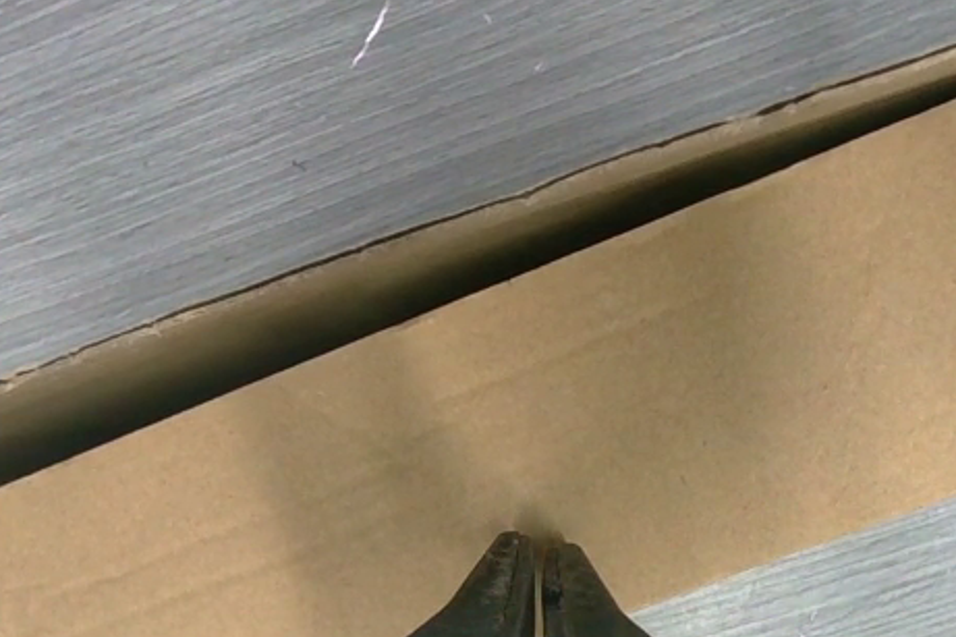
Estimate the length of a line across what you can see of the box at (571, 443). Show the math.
True size ≈ 7.1 cm
Opposite edges: (488, 207), (628, 603)
Size in the image = √((628 - 488)² + (603 - 207)²) = 420 px
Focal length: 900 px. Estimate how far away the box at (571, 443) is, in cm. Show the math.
Distance = focal length · true size / size in the image = 900 · 7.1 / 420 = 15.2 cm
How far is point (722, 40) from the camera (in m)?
0.31
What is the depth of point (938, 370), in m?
0.14
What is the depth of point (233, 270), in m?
0.33
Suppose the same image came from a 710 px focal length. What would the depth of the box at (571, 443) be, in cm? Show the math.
Distance = focal length · true size / size in the image = 710 · 7.1 / 420 = 12.0 cm
